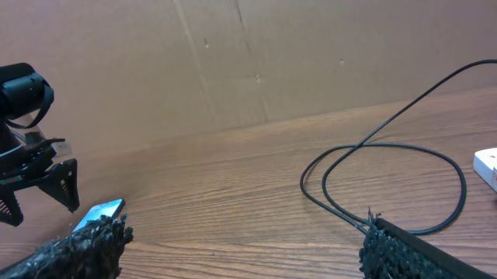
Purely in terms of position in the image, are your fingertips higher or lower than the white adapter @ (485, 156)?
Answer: lower
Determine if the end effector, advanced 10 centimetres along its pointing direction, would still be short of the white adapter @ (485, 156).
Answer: yes
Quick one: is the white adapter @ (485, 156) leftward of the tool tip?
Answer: no
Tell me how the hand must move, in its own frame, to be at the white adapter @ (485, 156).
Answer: 28.4 centimetres to the right; 7.2 centimetres down; 19.3 centimetres forward
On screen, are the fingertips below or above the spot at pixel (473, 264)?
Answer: above
